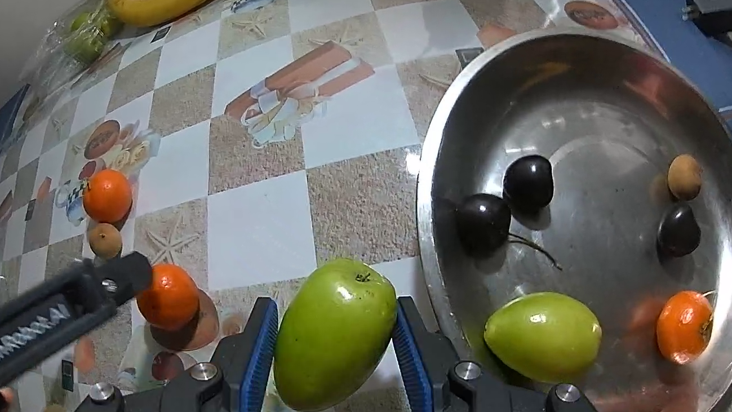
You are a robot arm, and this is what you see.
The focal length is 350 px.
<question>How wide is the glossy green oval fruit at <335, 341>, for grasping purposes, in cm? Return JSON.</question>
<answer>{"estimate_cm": 3.5}</answer>
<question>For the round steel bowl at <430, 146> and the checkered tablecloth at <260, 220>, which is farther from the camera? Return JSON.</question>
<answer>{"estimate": "checkered tablecloth"}</answer>
